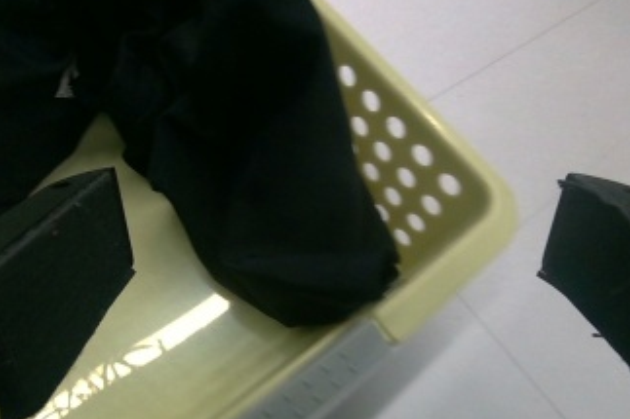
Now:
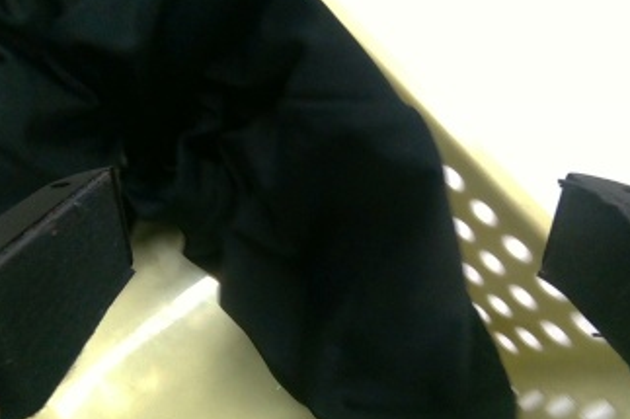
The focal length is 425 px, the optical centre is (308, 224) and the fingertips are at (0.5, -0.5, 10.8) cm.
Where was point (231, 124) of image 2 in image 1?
[167, 27]
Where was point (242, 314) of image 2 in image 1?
[167, 186]
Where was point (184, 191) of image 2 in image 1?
[122, 82]
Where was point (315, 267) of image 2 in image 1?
[229, 140]
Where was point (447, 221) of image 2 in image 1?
[331, 81]
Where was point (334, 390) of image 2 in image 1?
[240, 246]
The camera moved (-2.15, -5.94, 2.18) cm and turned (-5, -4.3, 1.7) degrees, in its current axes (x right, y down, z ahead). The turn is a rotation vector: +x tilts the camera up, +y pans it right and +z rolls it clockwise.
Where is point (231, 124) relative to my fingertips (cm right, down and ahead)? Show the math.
Same point in image 1: (167, 27)
Lens distortion: small
With the camera's turn undone = (167, 27) rotated by (5, 4.3, -1.7) degrees = (190, -11)
Disparity in y = -11 − 124 = -135 px
Pixels from centre = -11 − 224 = -235 px
Depth = (focal length × move down − pixels from centre × move ahead) ÷ disparity = (425 × (-5.94) − (-235) × 2.18) ÷ (-135) = (-2524.5 − (-512.3)) ÷ (-135) = -2012.2 ÷ (-135) = 14.9 cm
Right of the camera = (x − centre x) × depth ÷ focal length = (231 − 308) × 14.9 ÷ 425 = -2.7 cm
Down from the camera = (y − centre y) × depth ÷ focal length = (124 − 224) × 14.9 ÷ 425 = -3.5 cm
From the fingertips = (right, down, depth) − fingertips = (-2.7, -3.5, 14.9) − (0.5, -0.5, 10.8) = (-3.2, -3.0, 4.1) cm
Between the fingers? no
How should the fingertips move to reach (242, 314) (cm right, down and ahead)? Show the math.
Same point in image 1: (167, 186)
Lens distortion: small
With the camera's turn undone = (167, 186) rotated by (5, 4.3, -1.7) degrees = (199, 153)
Disparity in y = 153 − 314 = -161 px
Pixels from centre = 153 − 224 = -71 px
Depth = (focal length × move down − pixels from centre × move ahead) ÷ disparity = (425 × (-5.94) − (-71) × 2.18) ÷ (-161) = (-2524.5 − (-154.78)) ÷ (-161) = -2369.72 ÷ (-161) = 14.7 cm
Right of the camera = (x − centre x) × depth ÷ focal length = (242 − 308) × 14.7 ÷ 425 = -2.3 cm
Down from the camera = (y − centre y) × depth ÷ focal length = (314 − 224) × 14.7 ÷ 425 = 3.1 cm
From the fingertips = (right, down, depth) − fingertips = (-2.3, 3.1, 14.7) − (0.5, -0.5, 10.8) = (-2.8, 3.6, 3.9) cm
Between the fingers? no
